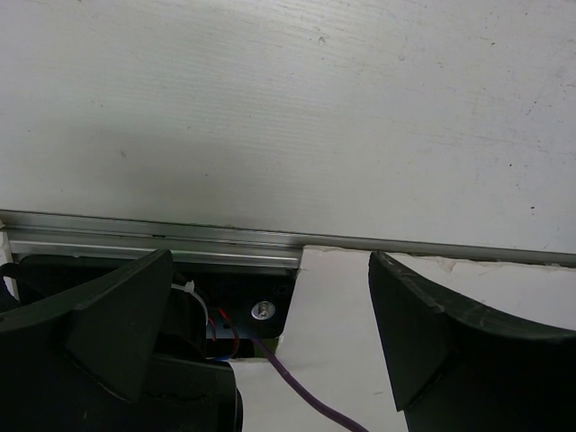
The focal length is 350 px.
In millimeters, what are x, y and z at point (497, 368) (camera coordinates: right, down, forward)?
(37, 26, 60)

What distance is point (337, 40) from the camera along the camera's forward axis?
21.3 centimetres

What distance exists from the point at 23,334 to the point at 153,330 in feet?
0.220

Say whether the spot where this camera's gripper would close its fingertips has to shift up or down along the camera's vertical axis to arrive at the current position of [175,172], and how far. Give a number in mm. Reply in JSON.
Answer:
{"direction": "up", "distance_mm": 48}

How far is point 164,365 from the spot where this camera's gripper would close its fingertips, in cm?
7.7

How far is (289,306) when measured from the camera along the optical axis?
30.1cm

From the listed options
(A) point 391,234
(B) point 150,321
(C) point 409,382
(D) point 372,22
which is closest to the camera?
(C) point 409,382

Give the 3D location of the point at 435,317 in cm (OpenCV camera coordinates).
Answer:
(3.7, 2.4, 8.4)

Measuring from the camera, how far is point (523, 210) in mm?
303

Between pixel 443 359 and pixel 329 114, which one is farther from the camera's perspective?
pixel 329 114

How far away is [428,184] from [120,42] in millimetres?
230

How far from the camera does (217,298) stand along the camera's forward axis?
0.926 ft

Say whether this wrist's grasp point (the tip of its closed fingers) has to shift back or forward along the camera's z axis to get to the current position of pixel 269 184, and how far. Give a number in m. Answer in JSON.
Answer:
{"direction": "forward", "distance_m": 0.101}

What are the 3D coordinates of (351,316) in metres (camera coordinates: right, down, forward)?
(0.064, 0.088, 0.322)

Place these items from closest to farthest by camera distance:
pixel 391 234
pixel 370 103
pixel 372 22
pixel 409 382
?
pixel 409 382
pixel 372 22
pixel 370 103
pixel 391 234

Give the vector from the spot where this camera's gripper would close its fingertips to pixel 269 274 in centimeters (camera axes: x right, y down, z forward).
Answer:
(-0.4, 2.7, 13.3)

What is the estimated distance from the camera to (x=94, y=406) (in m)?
0.090

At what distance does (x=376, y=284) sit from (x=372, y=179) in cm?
14.0

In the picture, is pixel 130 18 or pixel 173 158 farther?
pixel 173 158

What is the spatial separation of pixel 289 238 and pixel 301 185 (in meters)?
0.046

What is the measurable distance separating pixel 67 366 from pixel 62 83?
0.590 ft

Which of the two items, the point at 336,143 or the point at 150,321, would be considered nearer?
the point at 150,321

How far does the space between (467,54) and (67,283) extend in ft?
1.037

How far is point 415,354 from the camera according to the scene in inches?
3.84

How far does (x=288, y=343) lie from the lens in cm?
32.5

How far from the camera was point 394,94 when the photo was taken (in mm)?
235

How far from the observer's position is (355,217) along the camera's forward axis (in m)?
0.276
